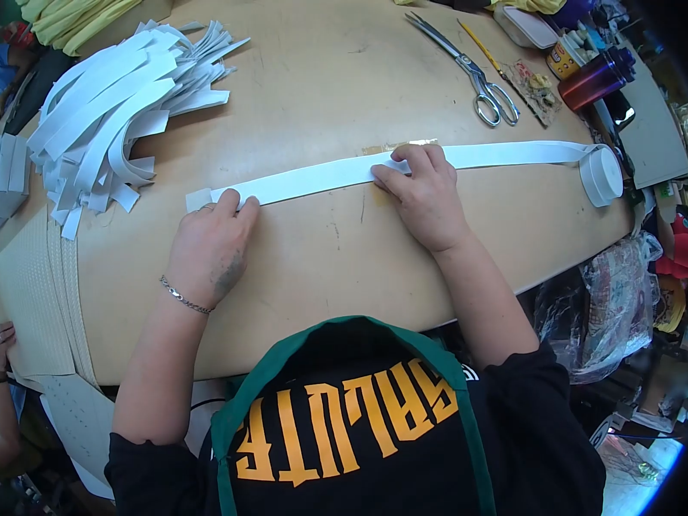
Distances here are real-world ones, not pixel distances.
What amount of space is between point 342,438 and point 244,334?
0.16 m

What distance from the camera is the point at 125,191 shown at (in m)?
0.26

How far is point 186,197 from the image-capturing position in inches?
10.66

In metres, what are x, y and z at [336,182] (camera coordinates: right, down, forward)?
(-0.007, -0.085, 0.289)

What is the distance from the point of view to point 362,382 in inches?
8.63

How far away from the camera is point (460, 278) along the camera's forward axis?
0.25 m

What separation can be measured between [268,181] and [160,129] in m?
0.14

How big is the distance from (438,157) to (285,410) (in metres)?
0.27

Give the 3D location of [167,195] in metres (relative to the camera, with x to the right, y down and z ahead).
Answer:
(-0.218, -0.080, 0.269)

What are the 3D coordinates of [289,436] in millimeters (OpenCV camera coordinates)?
(-39, 138, 167)

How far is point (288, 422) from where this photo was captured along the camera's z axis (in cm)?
17.6

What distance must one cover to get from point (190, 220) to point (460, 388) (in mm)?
261

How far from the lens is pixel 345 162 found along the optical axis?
291 millimetres

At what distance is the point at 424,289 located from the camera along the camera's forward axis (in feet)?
0.98

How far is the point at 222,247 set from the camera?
8.16 inches

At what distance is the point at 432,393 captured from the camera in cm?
18.6
